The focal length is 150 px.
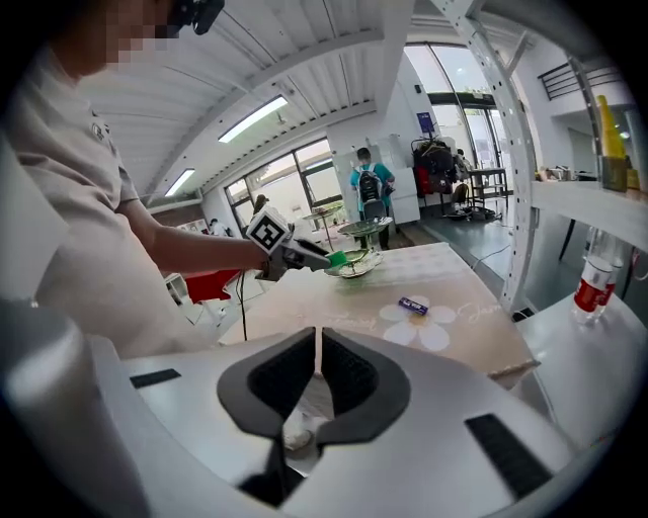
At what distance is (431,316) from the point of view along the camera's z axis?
0.301 metres

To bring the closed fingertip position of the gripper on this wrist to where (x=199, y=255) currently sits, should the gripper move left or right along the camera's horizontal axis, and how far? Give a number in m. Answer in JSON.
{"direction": "left", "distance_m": 0.260}

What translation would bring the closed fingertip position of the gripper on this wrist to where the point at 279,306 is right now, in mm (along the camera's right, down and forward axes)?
(-148, 137, 436)

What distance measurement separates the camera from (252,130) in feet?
7.966

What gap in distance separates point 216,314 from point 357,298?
260.2cm

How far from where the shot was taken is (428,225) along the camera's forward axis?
7.533 ft

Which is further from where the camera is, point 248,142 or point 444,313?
point 248,142

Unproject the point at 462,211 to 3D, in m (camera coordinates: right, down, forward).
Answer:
(2.320, -0.710, 1.964)

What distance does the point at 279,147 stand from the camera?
3.251 m

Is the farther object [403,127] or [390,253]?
[403,127]

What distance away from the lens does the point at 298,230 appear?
371.2 cm

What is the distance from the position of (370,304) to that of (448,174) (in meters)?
3.282

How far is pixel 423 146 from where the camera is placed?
224.7cm

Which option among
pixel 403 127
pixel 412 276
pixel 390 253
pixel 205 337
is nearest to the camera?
pixel 412 276

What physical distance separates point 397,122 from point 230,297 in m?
4.207

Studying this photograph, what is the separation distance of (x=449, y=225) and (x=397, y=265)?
91.15 inches

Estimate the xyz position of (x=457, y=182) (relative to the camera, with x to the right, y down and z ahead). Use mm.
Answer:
(2844, -1521, 2425)

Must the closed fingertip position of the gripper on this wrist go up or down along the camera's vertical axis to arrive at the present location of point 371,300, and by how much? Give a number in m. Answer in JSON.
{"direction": "down", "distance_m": 0.082}

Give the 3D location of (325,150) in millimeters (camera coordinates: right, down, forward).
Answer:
(89, -2529, 3288)

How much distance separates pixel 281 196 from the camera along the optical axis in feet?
12.971

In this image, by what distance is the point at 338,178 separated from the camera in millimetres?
2933

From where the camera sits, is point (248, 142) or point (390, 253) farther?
point (248, 142)

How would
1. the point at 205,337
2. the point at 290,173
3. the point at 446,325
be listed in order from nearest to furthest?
the point at 446,325
the point at 205,337
the point at 290,173

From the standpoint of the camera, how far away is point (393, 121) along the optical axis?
244.2cm

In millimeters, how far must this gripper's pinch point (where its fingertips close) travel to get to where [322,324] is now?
322

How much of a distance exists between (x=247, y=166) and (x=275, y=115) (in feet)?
6.102

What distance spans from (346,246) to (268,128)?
3056 mm
